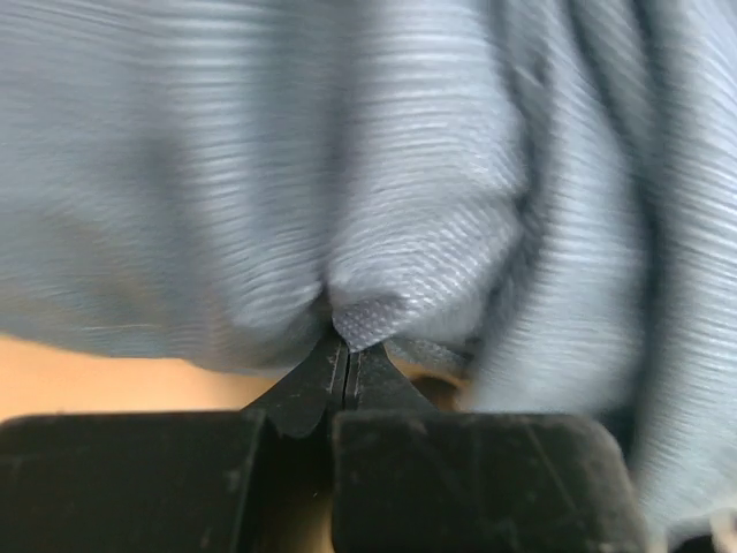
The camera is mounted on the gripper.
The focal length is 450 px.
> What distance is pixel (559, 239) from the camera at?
101 mm
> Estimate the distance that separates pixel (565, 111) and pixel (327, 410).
79 mm
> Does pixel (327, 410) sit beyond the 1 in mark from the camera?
Yes
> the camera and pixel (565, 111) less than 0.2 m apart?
Yes
